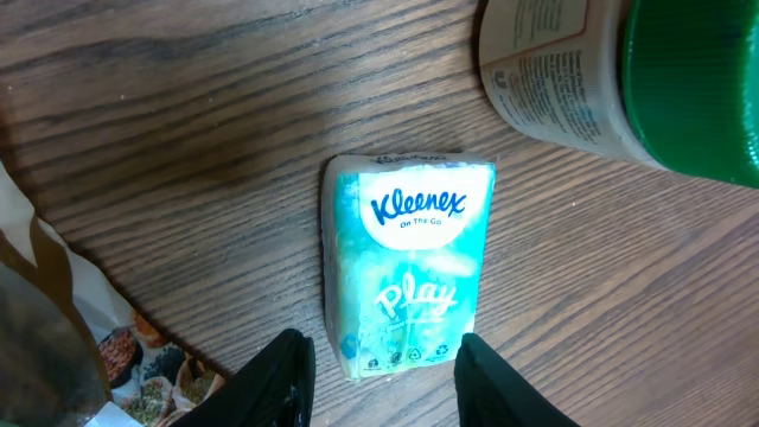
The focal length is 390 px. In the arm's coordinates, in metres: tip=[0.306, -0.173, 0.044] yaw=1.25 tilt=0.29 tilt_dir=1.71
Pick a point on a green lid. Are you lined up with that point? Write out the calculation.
Green lid: pixel (691, 39)
Spot straight below the gripper: (358, 303)
Gap right in the picture ≈ 0.047 m
Gap up in the picture ≈ 0.070 m
Picture right, in the arm's axes = (cos(yaw), sin(yaw)) = (cos(1.25), sin(1.25)) = (0.315, 0.949)
Picture up, in the arm's axes = (-sin(yaw), cos(yaw)) = (-0.949, 0.315)
Move = gap right · picture right + gap up · picture up = 0.047 · (0.315, 0.949) + 0.070 · (-0.949, 0.315) = (-0.052, 0.067) m
Target = tip + move = (0.306, -0.173) + (-0.052, 0.067) = (0.254, -0.106) m
Distance to move = √((-0.052)² + 0.067²) = 0.085 m
Lined up (within 0.02 m)? 0.085 ≥ 0.02, so no
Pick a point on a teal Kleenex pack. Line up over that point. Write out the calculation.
Teal Kleenex pack: pixel (404, 201)
Spot straight below the gripper: (358, 303)
Gap right in the picture ≈ 0.014 m
Gap up in the picture ≈ 0.031 m
Picture right, in the arm's axes = (cos(yaw), sin(yaw)) = (cos(1.25), sin(1.25)) = (0.315, 0.949)
Picture up, in the arm's axes = (-sin(yaw), cos(yaw)) = (-0.949, 0.315)
Move = gap right · picture right + gap up · picture up = 0.014 · (0.315, 0.949) + 0.031 · (-0.949, 0.315) = (-0.025, 0.023) m
Target = tip + move = (0.306, -0.173) + (-0.025, 0.023) = (0.281, -0.150) m
Distance to move = √((-0.025)² + 0.023²) = 0.034 m
Lined up before the move (within 0.02 m)? 0.034 ≥ 0.02, so no
